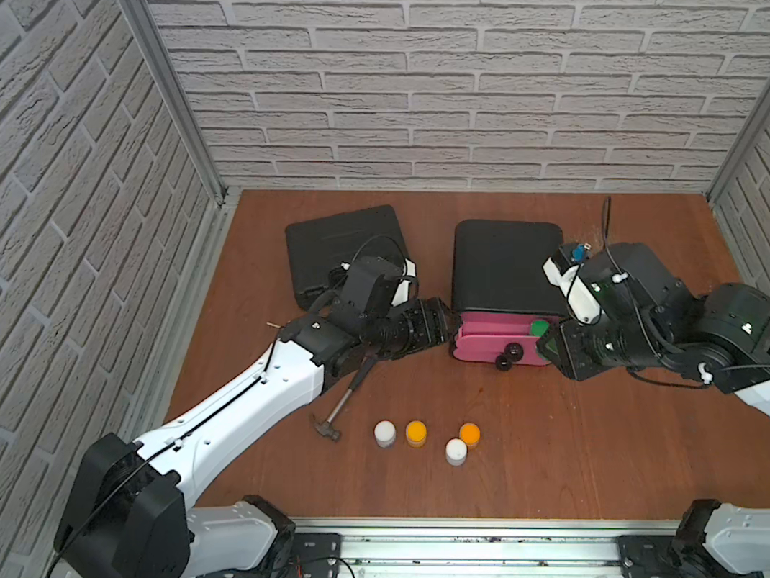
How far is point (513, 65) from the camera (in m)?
1.016
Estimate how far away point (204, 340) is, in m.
0.993
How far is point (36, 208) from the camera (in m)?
0.703
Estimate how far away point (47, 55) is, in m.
0.719
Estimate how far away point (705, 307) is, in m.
0.448
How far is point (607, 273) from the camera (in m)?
0.475
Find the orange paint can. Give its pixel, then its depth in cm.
(469, 432), 85.3 cm
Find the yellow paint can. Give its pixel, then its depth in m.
(416, 434), 0.849 m
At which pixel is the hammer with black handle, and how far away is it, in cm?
(327, 428), 87.2 cm
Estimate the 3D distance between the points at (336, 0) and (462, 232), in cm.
46.4
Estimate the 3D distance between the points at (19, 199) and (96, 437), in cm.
41.1
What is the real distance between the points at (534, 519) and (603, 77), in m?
0.810
